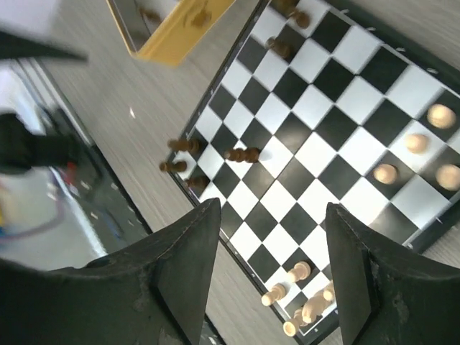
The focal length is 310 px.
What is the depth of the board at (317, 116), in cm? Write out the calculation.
Real size ≈ 28.0 cm
Opposite edges: (243, 32), (431, 243)
Size in pixels = √((431 − 243)² + (243 − 32)²) = 283 px
Distance = focal length × real size / size in pixels = 310 × 28.0 / 283 = 30.7 cm
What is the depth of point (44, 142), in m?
0.500
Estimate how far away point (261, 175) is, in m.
0.331
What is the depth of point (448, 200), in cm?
24.1
